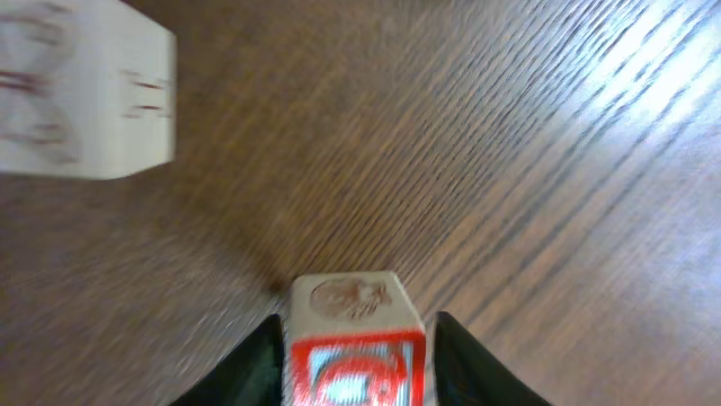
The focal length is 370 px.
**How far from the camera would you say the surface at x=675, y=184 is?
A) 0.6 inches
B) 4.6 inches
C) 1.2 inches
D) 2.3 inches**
B)

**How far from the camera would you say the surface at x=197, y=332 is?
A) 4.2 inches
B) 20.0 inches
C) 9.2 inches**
A)

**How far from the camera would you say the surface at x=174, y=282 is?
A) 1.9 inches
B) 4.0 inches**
B)

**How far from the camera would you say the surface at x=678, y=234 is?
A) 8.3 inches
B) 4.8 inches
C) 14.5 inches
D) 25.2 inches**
B)

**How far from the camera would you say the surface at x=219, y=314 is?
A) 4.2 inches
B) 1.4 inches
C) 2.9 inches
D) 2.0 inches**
A)

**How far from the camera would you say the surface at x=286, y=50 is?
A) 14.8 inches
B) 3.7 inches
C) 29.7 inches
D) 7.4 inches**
B)

